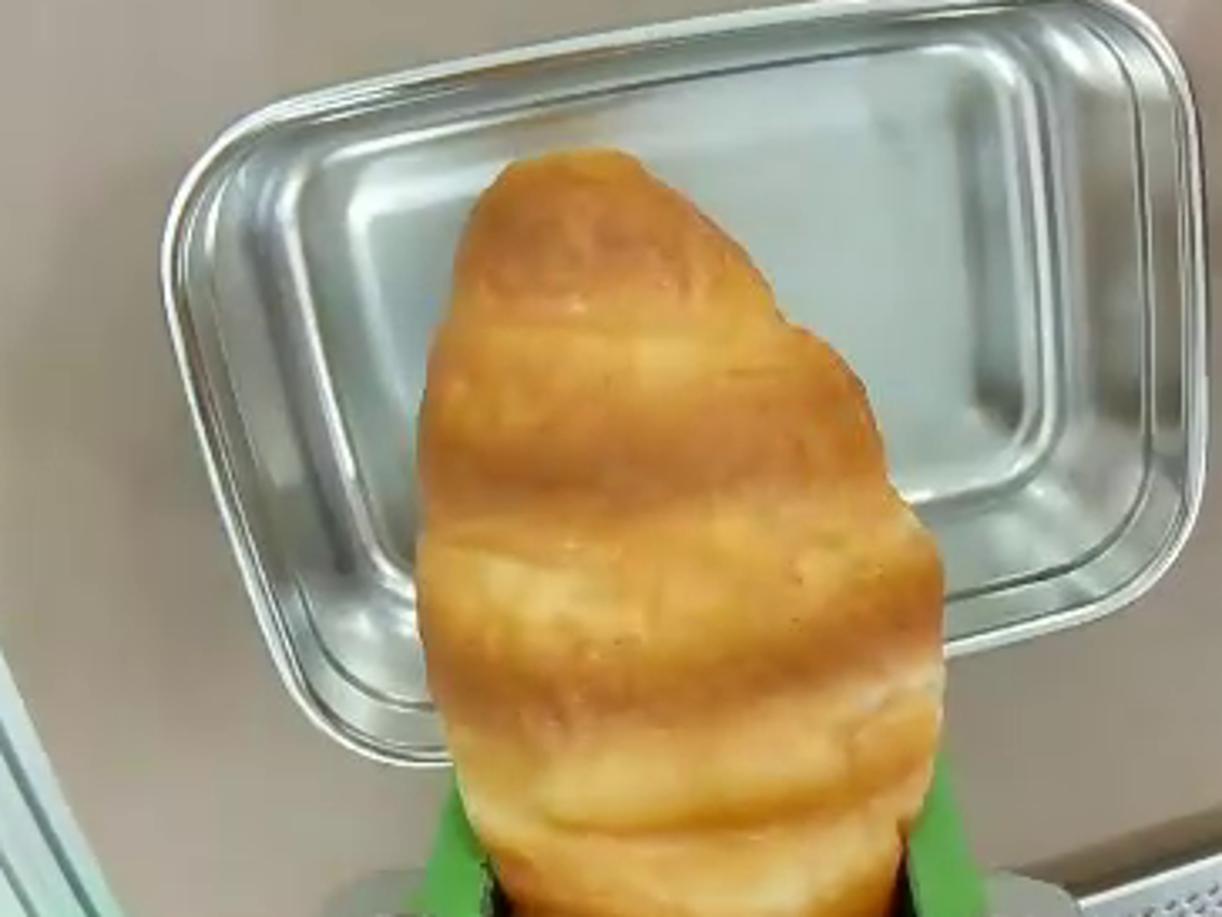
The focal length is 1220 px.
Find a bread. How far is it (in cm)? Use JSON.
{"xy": [683, 582], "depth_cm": 10.9}
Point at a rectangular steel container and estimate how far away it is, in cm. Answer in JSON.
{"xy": [958, 169], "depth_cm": 25.6}
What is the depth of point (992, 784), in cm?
32.3
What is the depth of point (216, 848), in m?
0.291
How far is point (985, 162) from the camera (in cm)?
25.6
